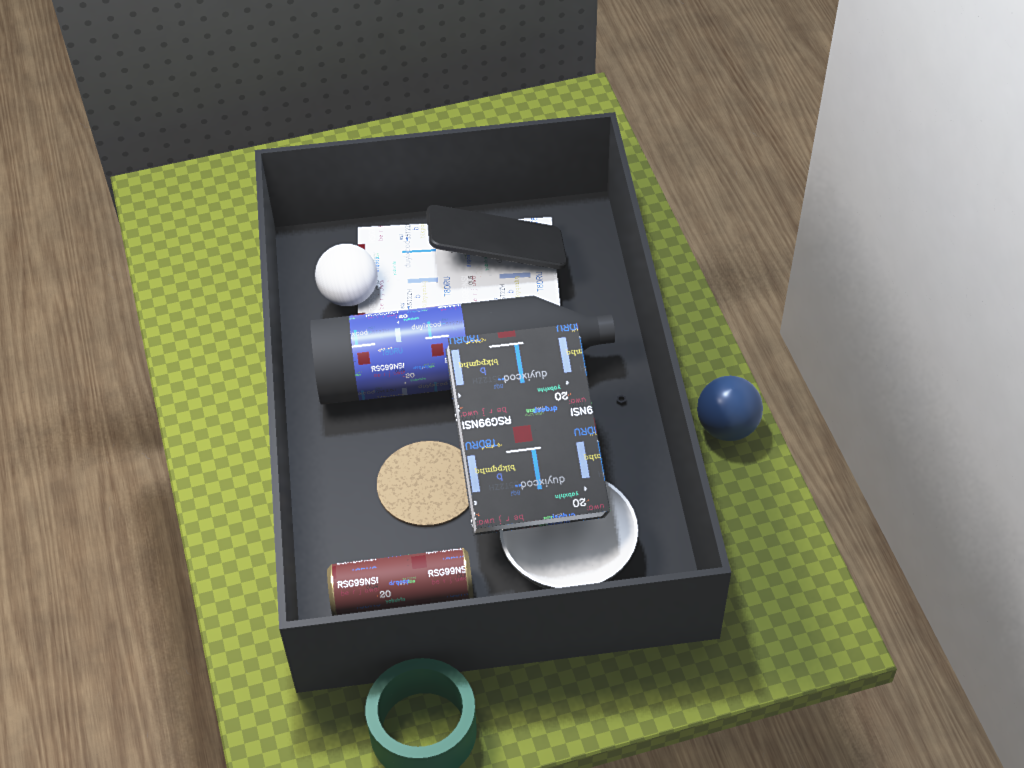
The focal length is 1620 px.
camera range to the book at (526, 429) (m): 1.55
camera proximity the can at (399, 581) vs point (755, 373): can at (399, 581)
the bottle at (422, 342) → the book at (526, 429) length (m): 0.16
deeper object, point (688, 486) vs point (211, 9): point (211, 9)
